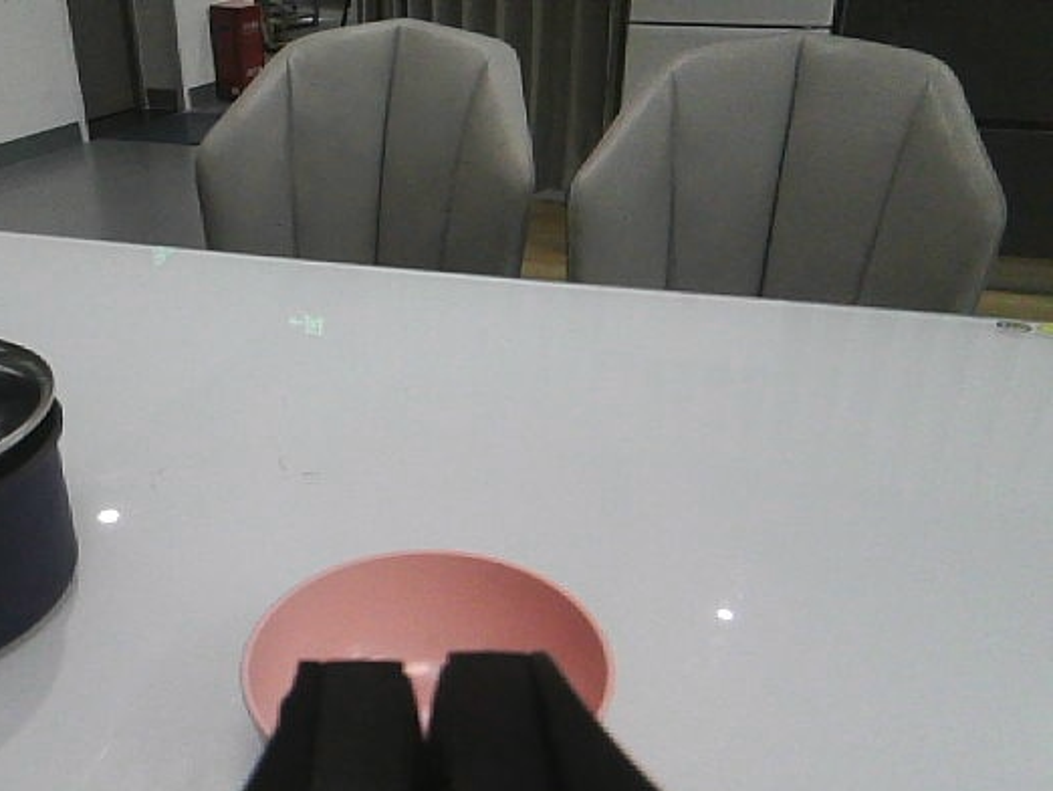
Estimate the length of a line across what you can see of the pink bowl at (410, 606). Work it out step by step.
Physical size ≈ 13.8 cm
Edge pixels: (246, 650), (596, 626)
Size in the image = √((596 - 246)² + (650 - 626)²) = 351 px
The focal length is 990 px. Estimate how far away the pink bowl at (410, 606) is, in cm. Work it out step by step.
Depth = focal length × physical size / size in the image = 990 × 13.8 / 351 = 38.9 cm
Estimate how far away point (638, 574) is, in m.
0.51
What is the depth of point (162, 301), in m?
0.88
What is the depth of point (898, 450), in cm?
62.2
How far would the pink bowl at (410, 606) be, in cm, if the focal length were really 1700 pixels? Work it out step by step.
Depth = focal length × physical size / size in the image = 1700 × 13.8 / 351 = 66.8 cm
